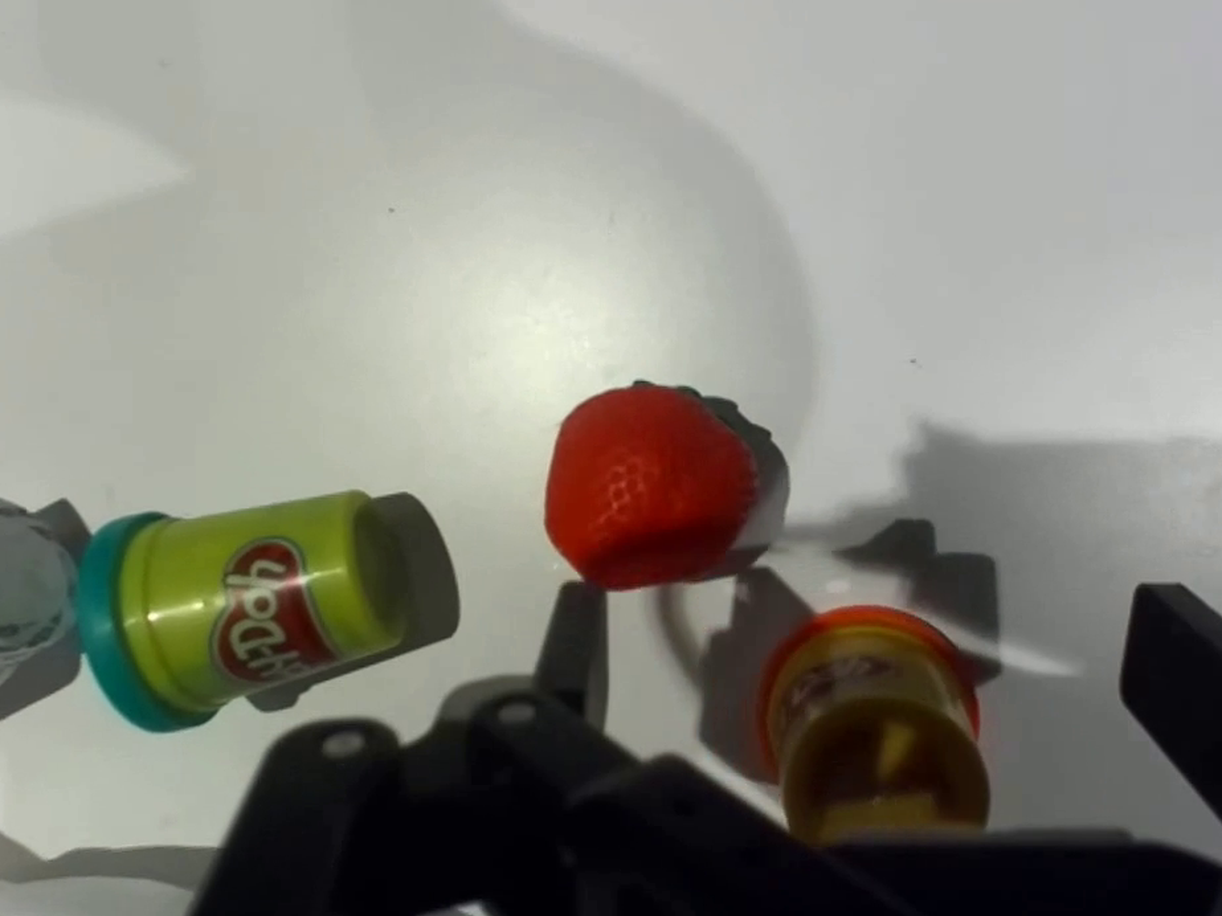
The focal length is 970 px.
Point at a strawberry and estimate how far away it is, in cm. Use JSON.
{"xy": [644, 482], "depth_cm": 19.2}
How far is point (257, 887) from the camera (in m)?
0.087
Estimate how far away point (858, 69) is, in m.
0.223
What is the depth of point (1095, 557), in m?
0.225
